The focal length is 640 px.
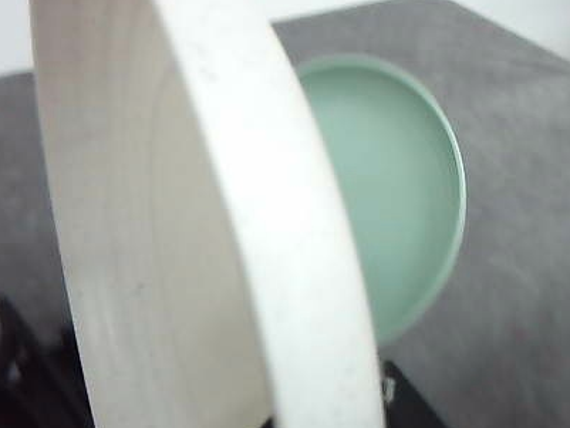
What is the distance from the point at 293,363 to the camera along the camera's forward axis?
0.07 m

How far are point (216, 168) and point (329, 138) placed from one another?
0.40 metres

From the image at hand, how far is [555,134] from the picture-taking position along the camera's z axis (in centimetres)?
73.2

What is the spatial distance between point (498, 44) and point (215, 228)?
0.83 meters

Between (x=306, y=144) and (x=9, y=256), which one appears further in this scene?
(x=9, y=256)

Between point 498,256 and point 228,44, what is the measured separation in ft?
1.69

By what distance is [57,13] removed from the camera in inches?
7.33

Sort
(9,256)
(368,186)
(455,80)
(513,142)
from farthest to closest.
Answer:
1. (455,80)
2. (513,142)
3. (9,256)
4. (368,186)

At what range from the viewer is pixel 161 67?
0.18 m

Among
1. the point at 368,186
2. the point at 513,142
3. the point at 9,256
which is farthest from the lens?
the point at 513,142

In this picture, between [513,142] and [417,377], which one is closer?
[417,377]

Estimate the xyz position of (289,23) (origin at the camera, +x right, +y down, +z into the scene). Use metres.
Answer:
(0.007, -0.259, 0.890)

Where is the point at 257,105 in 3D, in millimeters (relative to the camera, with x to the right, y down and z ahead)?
(-3, -13, 78)

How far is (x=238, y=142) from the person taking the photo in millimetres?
75

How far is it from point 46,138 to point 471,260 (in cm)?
40.7

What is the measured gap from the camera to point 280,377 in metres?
0.07

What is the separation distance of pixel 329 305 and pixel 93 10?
130 mm

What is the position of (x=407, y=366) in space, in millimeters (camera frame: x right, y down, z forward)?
(87, 109, 454)

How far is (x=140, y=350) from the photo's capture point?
0.758ft

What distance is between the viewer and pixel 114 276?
0.23 meters

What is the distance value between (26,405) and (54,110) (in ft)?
0.75

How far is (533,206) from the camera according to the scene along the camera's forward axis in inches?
24.28

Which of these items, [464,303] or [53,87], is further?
[464,303]
